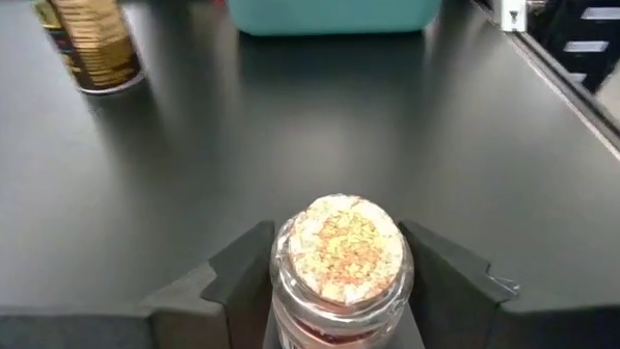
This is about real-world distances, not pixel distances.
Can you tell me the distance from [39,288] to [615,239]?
252mm

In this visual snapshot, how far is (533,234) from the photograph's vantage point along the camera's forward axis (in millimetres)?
155

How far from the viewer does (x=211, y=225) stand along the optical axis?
0.158m

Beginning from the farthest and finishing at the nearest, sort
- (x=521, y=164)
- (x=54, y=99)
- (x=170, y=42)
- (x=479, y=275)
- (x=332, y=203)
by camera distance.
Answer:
(x=170, y=42) → (x=54, y=99) → (x=521, y=164) → (x=332, y=203) → (x=479, y=275)

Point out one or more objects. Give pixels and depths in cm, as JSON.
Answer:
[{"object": "cork-topped jar", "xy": [338, 258], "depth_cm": 8.2}]

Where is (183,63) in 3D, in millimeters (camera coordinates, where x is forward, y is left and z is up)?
(263, 100, 87)

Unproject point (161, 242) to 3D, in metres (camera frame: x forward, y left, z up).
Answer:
(0.151, 0.067, -0.031)

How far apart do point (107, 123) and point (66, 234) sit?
0.085m

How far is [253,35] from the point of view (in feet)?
0.963

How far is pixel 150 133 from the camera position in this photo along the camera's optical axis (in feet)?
0.674

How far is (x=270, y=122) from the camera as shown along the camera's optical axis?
0.213 meters

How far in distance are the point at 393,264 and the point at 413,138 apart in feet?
0.448

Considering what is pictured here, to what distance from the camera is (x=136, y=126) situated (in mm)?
210

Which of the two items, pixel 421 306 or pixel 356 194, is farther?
pixel 356 194

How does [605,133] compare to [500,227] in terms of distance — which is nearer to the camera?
[500,227]

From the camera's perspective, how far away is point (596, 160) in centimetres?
19.0

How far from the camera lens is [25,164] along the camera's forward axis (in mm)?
186

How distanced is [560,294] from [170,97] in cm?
24.3
